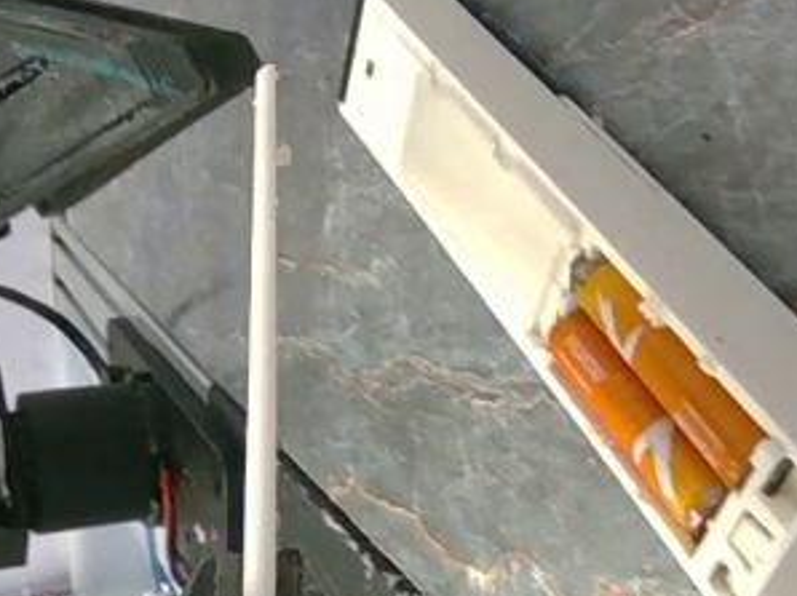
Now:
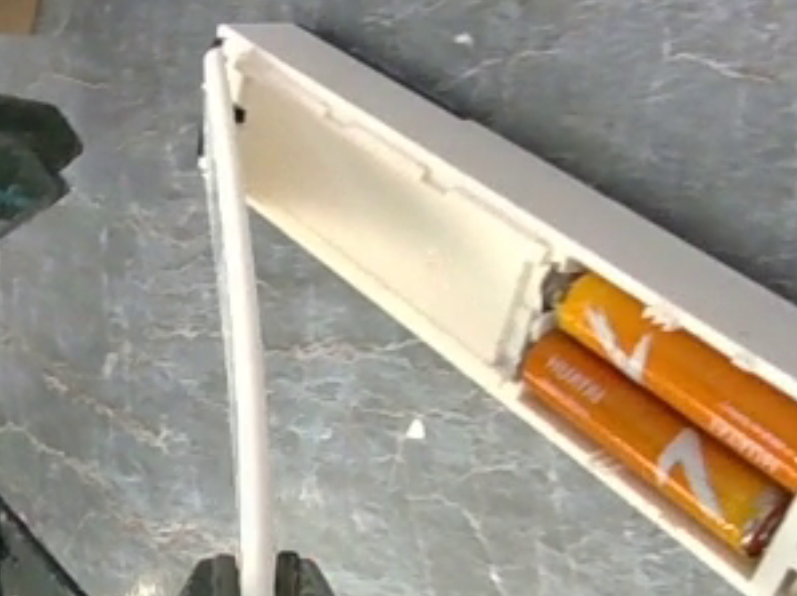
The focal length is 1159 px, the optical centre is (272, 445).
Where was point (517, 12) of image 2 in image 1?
out of view
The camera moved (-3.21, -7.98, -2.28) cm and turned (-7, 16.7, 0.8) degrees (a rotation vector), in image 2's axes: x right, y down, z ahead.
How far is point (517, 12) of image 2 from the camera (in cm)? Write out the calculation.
Same point in image 1: out of view, so can't triangulate
Depth ≈ 18.9 cm
